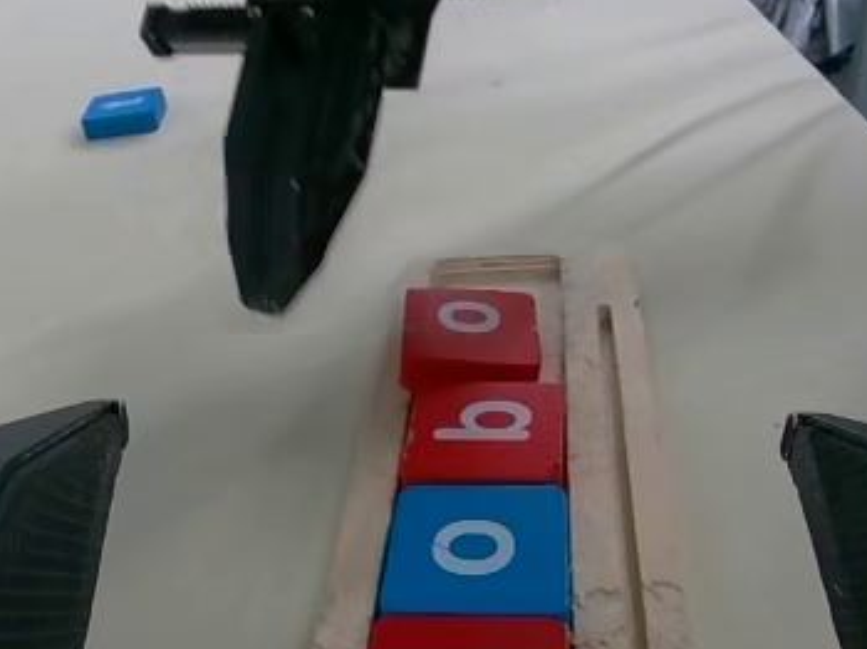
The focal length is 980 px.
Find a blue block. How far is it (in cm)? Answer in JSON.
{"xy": [471, 548], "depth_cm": 15.8}
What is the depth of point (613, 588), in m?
0.152
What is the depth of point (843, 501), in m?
0.091
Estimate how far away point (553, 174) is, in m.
0.299
